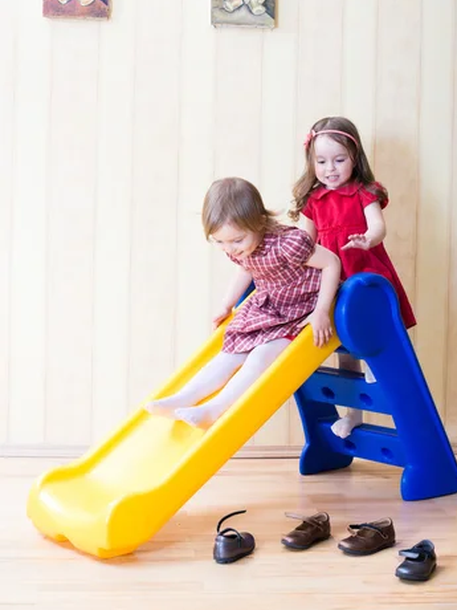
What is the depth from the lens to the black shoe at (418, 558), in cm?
179.7
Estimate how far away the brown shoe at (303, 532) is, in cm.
200.6
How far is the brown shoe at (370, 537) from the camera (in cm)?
196.0
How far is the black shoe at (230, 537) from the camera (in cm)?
189.5
